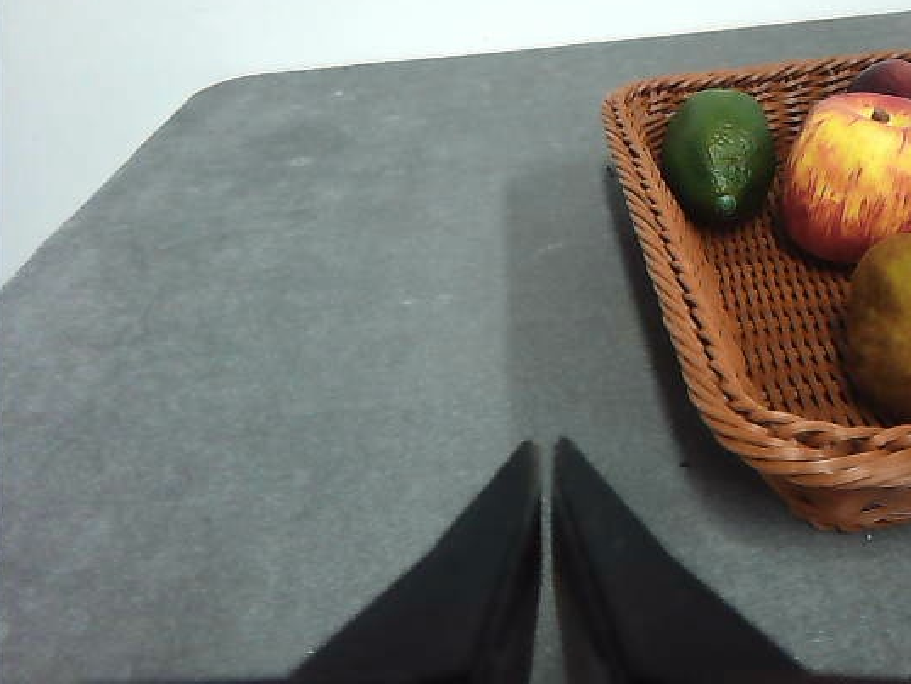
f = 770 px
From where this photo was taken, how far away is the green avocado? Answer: around 36 centimetres
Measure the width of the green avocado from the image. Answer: around 5 centimetres
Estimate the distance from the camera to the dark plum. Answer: around 37 centimetres
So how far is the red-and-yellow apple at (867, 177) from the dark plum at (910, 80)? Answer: around 9 centimetres
